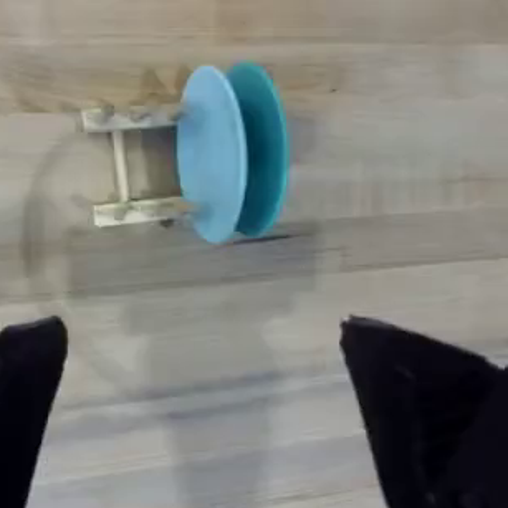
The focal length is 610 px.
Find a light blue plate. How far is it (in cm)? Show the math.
Location: (214, 154)
Edge pixels: (212, 67), (212, 242)
Size in pixels = 242 - 67 = 175 px
True size ≈ 11.0 cm
Depth = focal length · true size / size in pixels = 610 · 11.0 / 175 = 38.3 cm
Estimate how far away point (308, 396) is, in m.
0.512
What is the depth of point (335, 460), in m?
0.527
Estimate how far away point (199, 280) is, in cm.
47.6
